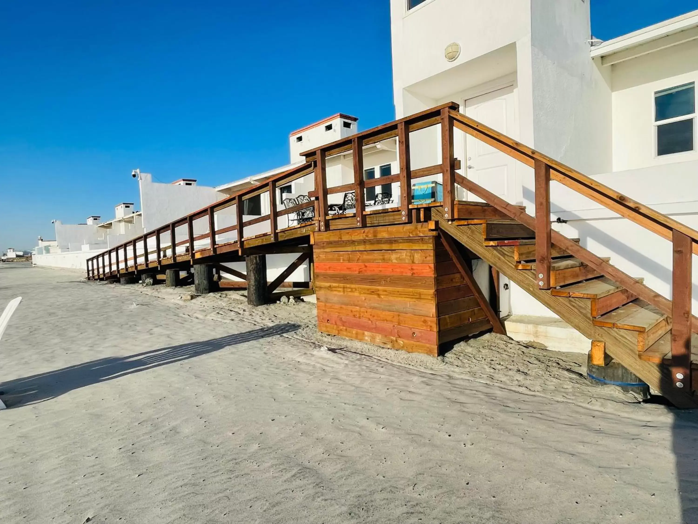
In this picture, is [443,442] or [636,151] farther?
[636,151]

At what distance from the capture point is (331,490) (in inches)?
99.0

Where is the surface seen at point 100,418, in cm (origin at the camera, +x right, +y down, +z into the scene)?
(-228, 144, 380)

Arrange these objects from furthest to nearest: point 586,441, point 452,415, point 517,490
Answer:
point 452,415, point 586,441, point 517,490

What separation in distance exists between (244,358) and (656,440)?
14.6 feet

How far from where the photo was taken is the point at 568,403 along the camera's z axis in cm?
368

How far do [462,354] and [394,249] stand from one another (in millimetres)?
1550

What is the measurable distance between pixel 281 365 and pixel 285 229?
294cm

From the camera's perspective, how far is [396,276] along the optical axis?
5.29 metres

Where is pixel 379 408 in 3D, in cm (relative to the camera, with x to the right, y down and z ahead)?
(28, 132, 374)

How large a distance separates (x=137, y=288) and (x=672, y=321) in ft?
49.9

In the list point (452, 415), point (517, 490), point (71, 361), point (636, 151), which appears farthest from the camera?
point (636, 151)

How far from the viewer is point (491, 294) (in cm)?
636

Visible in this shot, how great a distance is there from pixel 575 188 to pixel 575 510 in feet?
7.73

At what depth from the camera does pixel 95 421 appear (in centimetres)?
374

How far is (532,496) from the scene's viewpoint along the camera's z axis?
7.77 ft

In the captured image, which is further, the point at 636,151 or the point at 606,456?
the point at 636,151

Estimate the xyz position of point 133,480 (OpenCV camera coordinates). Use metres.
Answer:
(-1.42, 1.44, 2.73)

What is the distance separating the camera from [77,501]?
2.53 meters

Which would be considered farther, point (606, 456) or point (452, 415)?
point (452, 415)

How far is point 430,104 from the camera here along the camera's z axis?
26.9 feet

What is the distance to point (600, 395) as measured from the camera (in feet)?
12.4

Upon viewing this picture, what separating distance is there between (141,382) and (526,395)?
414 cm
